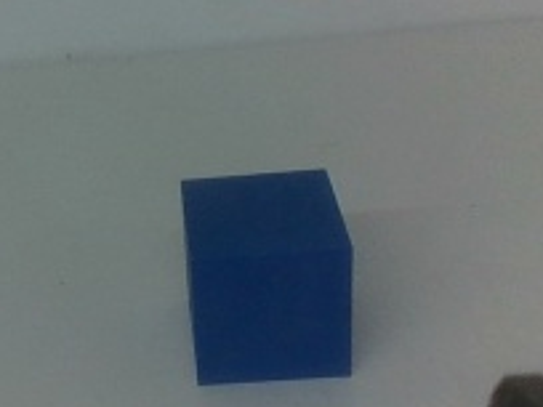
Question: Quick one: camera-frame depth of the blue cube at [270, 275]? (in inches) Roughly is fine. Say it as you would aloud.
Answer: Fifteen inches

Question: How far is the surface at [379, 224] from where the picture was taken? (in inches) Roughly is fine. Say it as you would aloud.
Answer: Nineteen inches

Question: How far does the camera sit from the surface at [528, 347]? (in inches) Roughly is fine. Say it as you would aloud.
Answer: Sixteen inches

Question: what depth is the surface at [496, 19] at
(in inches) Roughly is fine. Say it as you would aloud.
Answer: Twenty-five inches

